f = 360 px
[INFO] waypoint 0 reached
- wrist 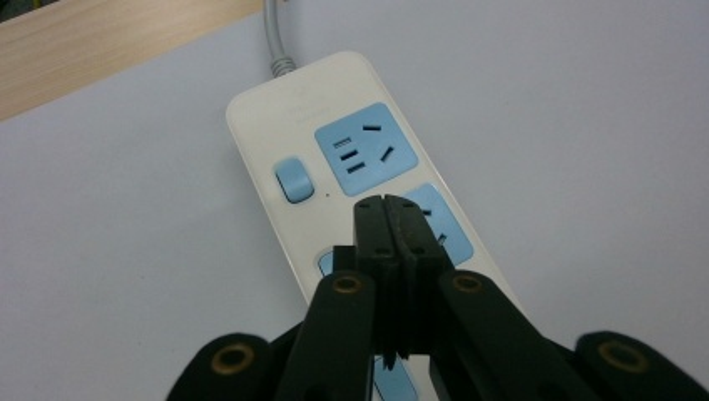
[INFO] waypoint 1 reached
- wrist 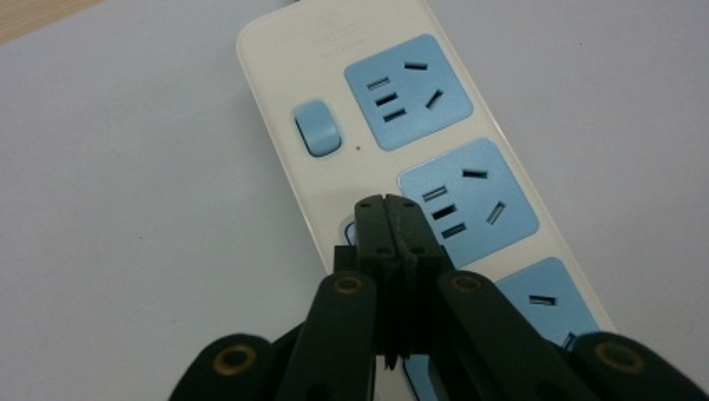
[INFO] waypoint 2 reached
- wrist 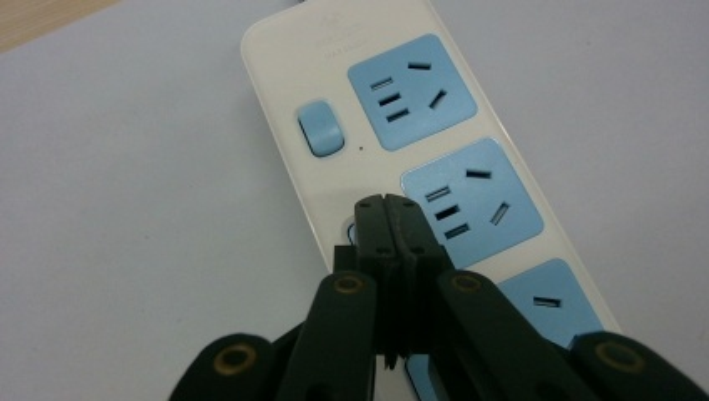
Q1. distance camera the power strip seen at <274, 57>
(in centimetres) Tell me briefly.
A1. Approximately 13 centimetres.

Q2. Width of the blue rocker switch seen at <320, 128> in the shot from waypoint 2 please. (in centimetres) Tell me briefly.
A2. Somewhere near 1 centimetre.

